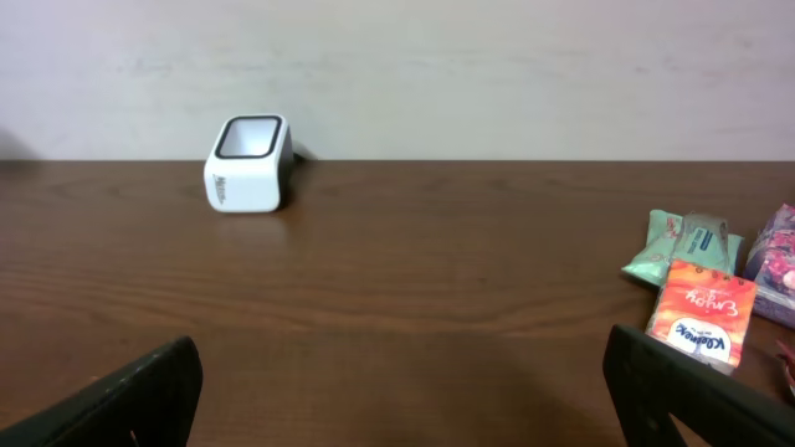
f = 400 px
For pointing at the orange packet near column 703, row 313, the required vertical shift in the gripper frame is down.
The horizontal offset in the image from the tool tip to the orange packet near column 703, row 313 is 22.1 centimetres to the right.
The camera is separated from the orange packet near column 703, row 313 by 28.6 centimetres.
